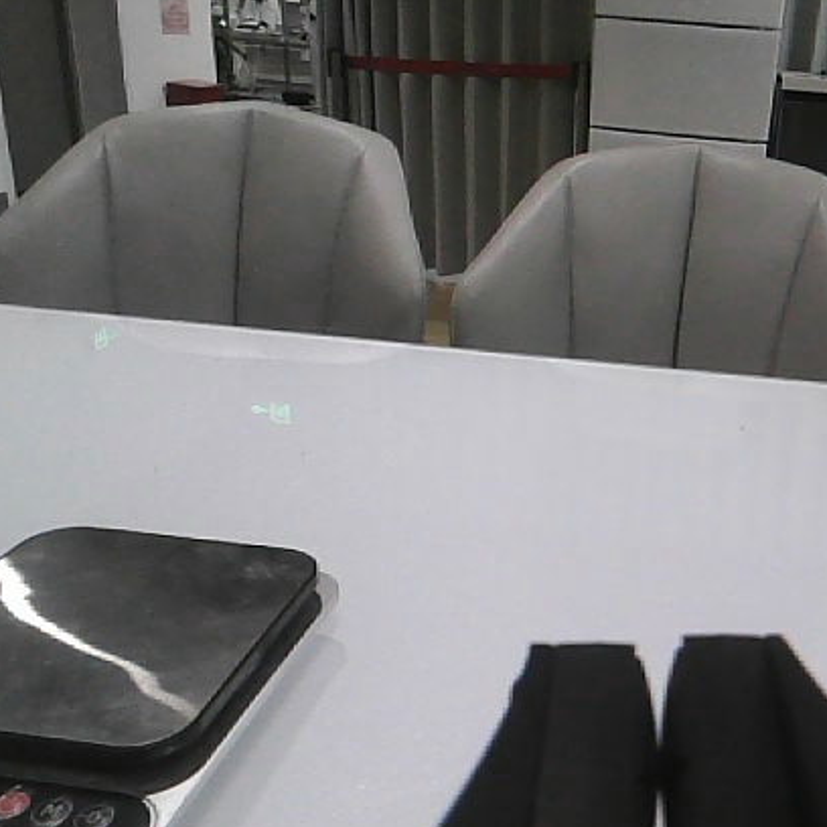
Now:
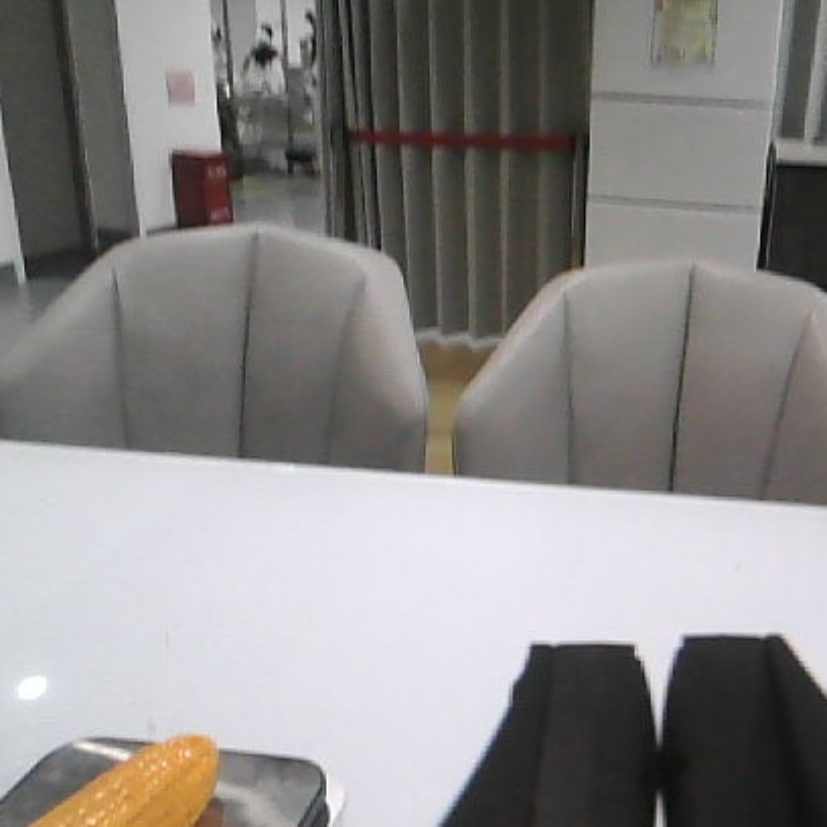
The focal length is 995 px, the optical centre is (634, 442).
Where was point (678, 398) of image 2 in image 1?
[681, 289]
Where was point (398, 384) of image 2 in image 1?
[396, 265]
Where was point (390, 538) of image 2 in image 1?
[385, 392]
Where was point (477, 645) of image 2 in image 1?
[474, 483]
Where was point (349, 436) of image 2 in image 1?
[344, 319]
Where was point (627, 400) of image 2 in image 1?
[629, 290]
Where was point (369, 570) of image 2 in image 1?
[364, 418]
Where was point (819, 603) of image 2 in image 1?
[825, 458]
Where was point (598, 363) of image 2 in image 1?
[601, 251]
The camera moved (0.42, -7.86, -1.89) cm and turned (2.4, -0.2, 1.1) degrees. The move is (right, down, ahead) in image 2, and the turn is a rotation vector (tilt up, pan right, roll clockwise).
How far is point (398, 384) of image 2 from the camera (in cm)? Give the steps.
Match in image 1: (396, 265)
Lens distortion: small
With the camera's turn undone = (396, 265) rotated by (-2.4, 0.2, -1.1) degrees = (398, 312)
Disparity in y = 312 − 384 = -72 px
Pixels from centre = 312 − 442 = -130 px
Depth = (focal length × move down − pixels from centre × move ahead) ÷ disparity = (995 × (-7.86) − (-130) × (-1.89)) ÷ (-72) = (-7820.7 − 245.7) ÷ (-72) = -8066.4 ÷ (-72) = 112.0 cm
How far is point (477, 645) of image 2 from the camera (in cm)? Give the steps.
Match in image 1: (474, 483)
Lens distortion: small
With the camera's turn undone = (474, 483) rotated by (-2.4, 0.2, -1.1) degrees = (478, 528)
Disparity in y = 528 − 645 = -117 px
Pixels from centre = 528 − 442 = 86 px
Depth = (focal length × move down − pixels from centre × move ahead) ÷ disparity = (995 × (-7.86) − 86 × (-1.89)) ÷ (-117) = (-7820.7 − (-162.54)) ÷ (-117) = -7658.16 ÷ (-117) = 65.5 cm
